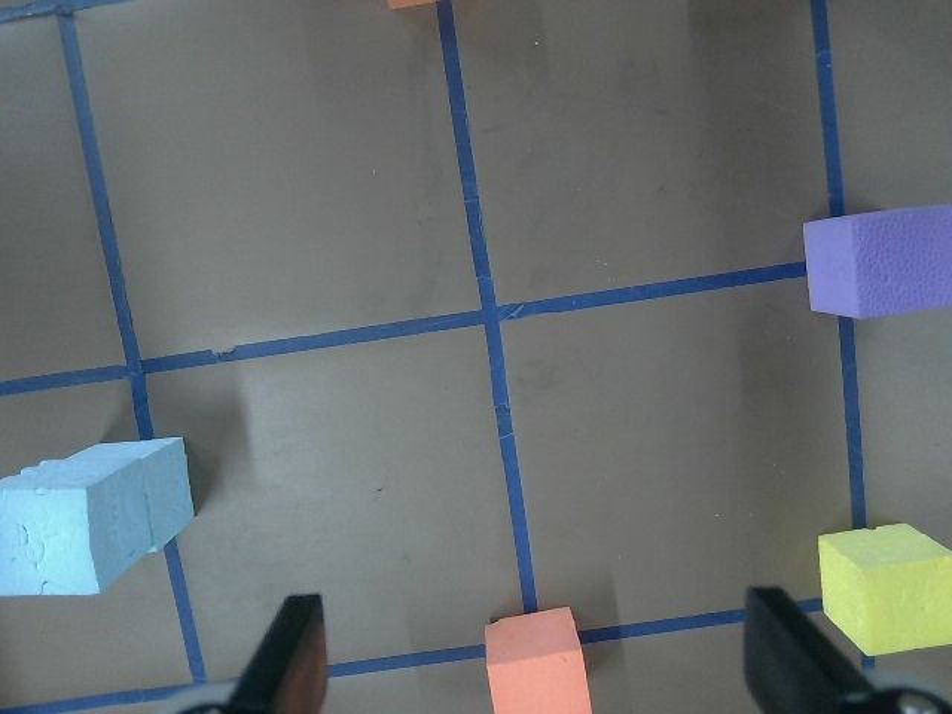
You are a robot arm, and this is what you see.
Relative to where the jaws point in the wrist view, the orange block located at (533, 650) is 6in down.
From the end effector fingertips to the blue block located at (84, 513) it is 12in.
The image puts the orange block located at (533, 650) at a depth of 17in.
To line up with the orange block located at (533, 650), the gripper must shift right.
